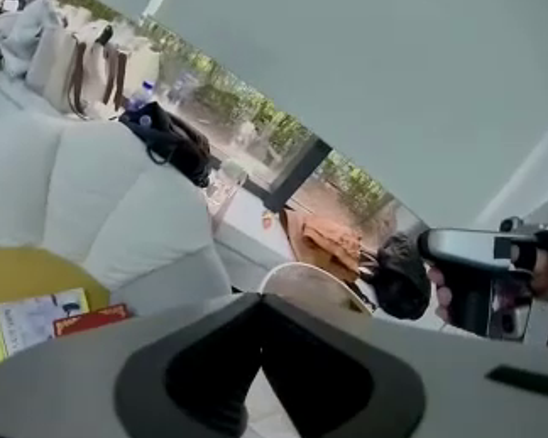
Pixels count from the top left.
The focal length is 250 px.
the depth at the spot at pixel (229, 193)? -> The estimated depth of the spot at pixel (229, 193) from the camera is 89.4 cm.
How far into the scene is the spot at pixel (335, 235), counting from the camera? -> The estimated depth of the spot at pixel (335, 235) from the camera is 110.7 cm.
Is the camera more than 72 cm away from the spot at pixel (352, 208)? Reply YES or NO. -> YES
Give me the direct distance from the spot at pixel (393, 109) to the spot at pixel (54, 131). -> A string stretched from the spot at pixel (393, 109) to the spot at pixel (54, 131) would measure 112.0 cm.
